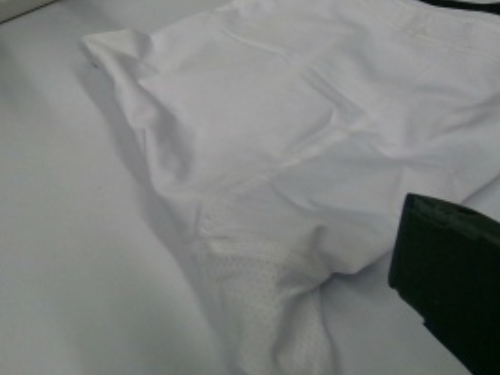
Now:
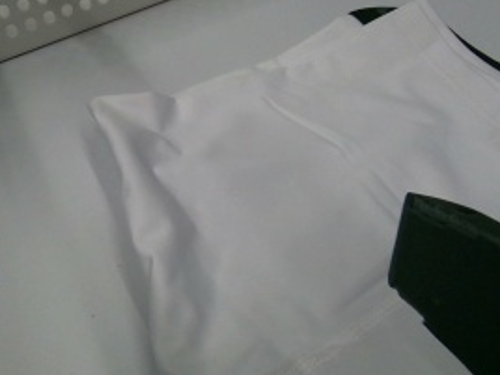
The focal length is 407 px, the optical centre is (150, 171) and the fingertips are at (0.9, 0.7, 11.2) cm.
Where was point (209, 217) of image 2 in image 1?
[187, 110]
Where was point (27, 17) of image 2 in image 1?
out of view
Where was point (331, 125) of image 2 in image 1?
[276, 43]
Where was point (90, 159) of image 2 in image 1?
[84, 87]
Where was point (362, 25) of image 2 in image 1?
out of view
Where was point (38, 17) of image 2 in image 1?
out of view
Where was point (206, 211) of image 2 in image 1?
[183, 107]
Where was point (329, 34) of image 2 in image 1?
out of view
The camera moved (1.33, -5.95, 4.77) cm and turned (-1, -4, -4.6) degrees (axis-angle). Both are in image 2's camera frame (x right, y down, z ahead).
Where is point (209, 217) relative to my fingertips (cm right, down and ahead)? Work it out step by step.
Same point in image 1: (187, 110)
Lens distortion: small
Corrected for the turn = (187, 110) rotated by (1, 4, 4.6) degrees = (221, 106)
Shift in y = 106 - 217 = -111 px
Pixels from centre = 106 - 171 = -65 px
Depth = (focal length * move down - pixels from centre * move ahead) / shift = (407 * (-5.95) - (-65) * 4.77) / (-111) = (-2421.65 - (-310.05)) / (-111) = -2111.6 / (-111) = 19.0 cm
Right of the camera = (x - centre x) * depth / focal length = (209 - 150) * 19.0 / 407 = 2.8 cm
Down from the camera = (y - centre y) * depth / focal length = (217 - 171) * 19.0 / 407 = 2.1 cm
Offset = (right, down, depth) - fingertips = (2.8, 2.1, 19.0) - (0.9, 0.7, 11.2) = (1.9, 1.4, 7.8) cm
If I closed now, would that point be between the fingertips? no
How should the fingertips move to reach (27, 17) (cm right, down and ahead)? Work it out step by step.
Same point in image 1: out of view, so can't triangulate
Depth by eye: about 29.9 cm
Right of the camera = (x - centre x) * depth / focal length = (27 - 150) * 29.9 / 407 = -9.0 cm
Down from the camera = (y - centre y) * depth / focal length = (17 - 171) * 29.9 / 407 = -11.3 cm
Offset = (right, down, depth) - fingertips = (-9.0, -11.3, 29.9) - (0.9, 0.7, 11.2) = (-9.9, -12.0, 18.7) cm
If I closed now, would that point be between the fingertips? no
